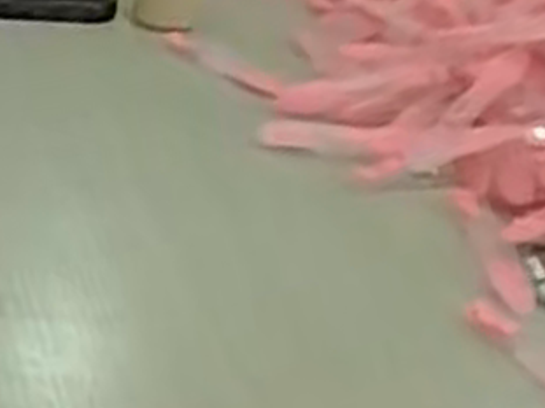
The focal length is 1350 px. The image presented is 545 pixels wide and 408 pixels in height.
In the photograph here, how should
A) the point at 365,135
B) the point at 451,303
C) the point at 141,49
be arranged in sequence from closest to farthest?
the point at 451,303
the point at 365,135
the point at 141,49

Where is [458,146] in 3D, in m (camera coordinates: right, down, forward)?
(0.080, -0.026, 0.609)

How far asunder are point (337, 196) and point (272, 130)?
51 mm

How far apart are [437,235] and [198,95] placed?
0.143m

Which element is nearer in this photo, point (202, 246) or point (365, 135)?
point (202, 246)

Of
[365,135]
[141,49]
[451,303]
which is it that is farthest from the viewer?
[141,49]

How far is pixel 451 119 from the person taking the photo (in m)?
0.623

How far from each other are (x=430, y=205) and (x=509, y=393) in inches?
4.58

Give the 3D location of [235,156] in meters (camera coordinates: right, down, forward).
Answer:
(-0.016, -0.021, 0.604)

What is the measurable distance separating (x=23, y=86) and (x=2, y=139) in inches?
2.16

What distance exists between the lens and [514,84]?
2.082ft

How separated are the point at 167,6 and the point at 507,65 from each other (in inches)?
6.99

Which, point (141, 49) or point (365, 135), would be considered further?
point (141, 49)

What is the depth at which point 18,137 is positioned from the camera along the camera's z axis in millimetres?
583

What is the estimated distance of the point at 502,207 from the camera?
1.910 ft

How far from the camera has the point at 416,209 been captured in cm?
57.6

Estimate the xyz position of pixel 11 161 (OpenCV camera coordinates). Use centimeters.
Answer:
(-10.9, -1.7, 56.1)

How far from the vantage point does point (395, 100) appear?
630 millimetres

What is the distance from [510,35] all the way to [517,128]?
65 millimetres

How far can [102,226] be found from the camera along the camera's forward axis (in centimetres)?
53.0

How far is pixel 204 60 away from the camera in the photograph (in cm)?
66.3

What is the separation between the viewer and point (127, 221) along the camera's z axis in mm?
544
